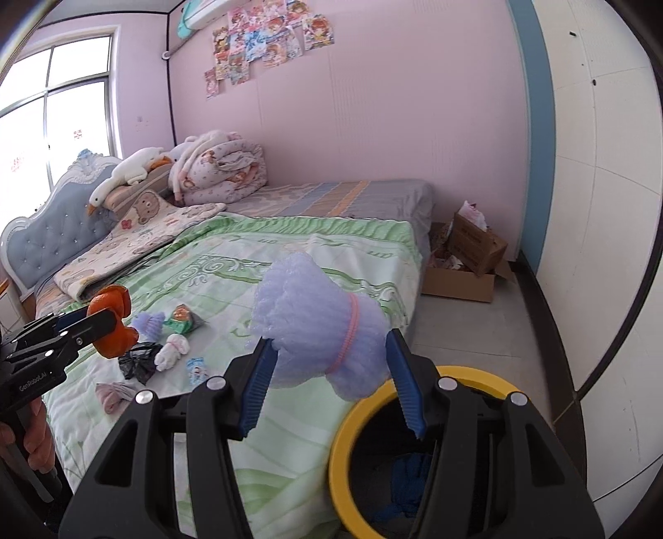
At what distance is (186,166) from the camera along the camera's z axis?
135.6 centimetres

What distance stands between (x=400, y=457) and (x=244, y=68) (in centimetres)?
231.9

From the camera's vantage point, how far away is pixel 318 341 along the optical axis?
0.10 m

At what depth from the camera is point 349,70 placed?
122.7 centimetres

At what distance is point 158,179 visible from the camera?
1425mm

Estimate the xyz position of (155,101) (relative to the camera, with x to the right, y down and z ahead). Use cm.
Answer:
(-178.2, -167.4, 164.2)

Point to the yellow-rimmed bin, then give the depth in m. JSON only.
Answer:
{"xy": [344, 435], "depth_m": 0.246}

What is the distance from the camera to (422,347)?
102.5 cm

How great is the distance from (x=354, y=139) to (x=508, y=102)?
1010mm

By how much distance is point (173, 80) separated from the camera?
1.66 metres

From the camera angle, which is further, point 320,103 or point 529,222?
point 320,103

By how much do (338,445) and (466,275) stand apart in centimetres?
123.7

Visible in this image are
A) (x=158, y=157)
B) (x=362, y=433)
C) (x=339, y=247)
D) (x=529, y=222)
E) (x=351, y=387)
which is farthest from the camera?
(x=158, y=157)

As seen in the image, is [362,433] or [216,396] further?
[362,433]

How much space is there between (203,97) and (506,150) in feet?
7.86

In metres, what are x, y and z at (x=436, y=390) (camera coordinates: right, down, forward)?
(0.034, 0.040, 0.072)

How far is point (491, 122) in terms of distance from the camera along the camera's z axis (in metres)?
1.06

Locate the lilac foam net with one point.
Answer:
(315,324)

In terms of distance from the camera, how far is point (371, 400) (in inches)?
11.33
